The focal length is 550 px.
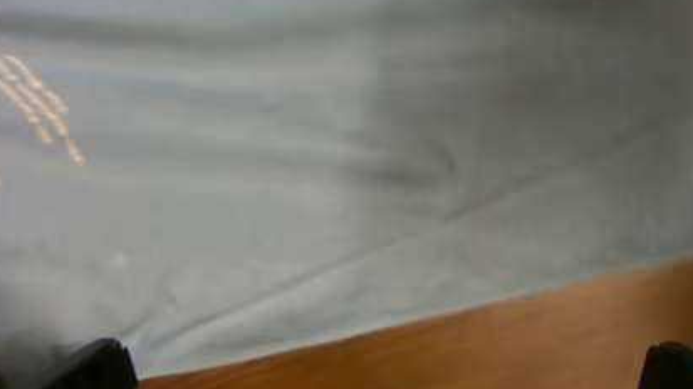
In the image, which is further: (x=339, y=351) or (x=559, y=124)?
(x=339, y=351)

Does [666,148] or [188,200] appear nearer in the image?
[666,148]

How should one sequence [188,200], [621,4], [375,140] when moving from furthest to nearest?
1. [188,200]
2. [375,140]
3. [621,4]

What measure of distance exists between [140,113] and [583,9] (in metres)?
0.173

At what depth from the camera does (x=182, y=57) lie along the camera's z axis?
8.22 inches

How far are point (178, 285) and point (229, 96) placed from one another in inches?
4.48

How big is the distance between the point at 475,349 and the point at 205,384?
163 millimetres

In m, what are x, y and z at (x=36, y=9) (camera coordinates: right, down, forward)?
(-0.120, -0.072, 0.216)

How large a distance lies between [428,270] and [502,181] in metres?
0.054

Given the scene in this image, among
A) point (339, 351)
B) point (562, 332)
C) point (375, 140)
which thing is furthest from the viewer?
point (339, 351)

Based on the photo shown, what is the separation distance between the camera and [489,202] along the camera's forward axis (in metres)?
0.203

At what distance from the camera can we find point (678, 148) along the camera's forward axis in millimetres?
171

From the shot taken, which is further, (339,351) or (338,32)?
(339,351)

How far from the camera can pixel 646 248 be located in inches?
7.62

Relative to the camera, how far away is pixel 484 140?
0.190 meters

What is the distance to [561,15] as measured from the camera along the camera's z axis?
16.1 centimetres

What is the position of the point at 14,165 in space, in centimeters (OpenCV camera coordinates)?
(-15.6, -1.4, 26.6)

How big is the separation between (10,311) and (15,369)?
0.062 meters

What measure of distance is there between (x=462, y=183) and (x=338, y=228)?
5.8 centimetres

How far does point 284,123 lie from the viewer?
0.693ft

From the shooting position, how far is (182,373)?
0.319 m

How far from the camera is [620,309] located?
211 millimetres

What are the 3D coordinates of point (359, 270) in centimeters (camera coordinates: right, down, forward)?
(0.6, 3.3, 24.1)
